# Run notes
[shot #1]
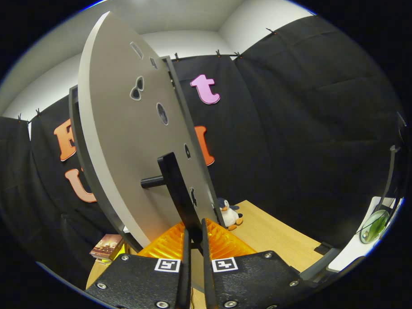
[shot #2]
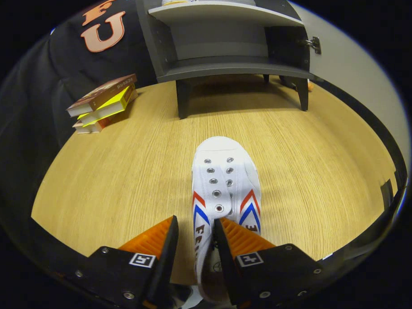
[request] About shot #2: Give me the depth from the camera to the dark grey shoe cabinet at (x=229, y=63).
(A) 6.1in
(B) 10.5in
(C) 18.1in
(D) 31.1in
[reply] B
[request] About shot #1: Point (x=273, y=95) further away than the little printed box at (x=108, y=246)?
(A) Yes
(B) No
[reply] A
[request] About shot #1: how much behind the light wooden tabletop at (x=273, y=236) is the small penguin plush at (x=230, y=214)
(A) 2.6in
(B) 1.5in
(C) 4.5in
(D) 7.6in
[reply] D
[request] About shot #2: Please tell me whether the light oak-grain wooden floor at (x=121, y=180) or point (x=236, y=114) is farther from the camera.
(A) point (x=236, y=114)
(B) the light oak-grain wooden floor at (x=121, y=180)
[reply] A
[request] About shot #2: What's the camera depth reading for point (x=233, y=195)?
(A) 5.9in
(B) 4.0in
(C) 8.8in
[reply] A
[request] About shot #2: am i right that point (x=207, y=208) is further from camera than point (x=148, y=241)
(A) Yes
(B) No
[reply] A
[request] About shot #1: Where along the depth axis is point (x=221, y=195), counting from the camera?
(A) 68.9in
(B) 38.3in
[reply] B
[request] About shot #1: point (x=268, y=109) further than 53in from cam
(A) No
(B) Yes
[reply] A
